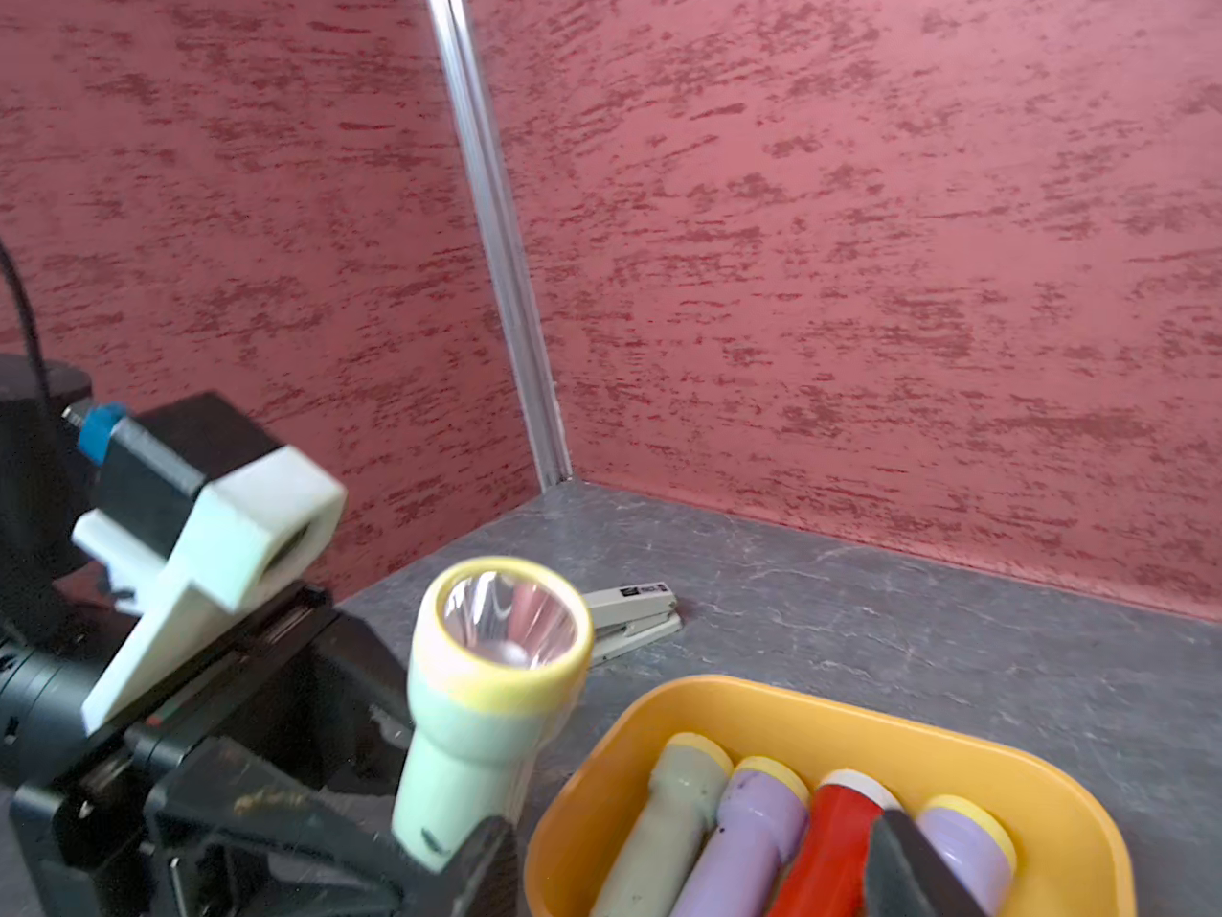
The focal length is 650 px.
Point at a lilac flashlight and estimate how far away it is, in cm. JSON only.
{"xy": [715, 914], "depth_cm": 28.8}
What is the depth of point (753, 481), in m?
0.736
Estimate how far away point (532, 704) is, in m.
0.157
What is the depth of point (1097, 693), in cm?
42.0
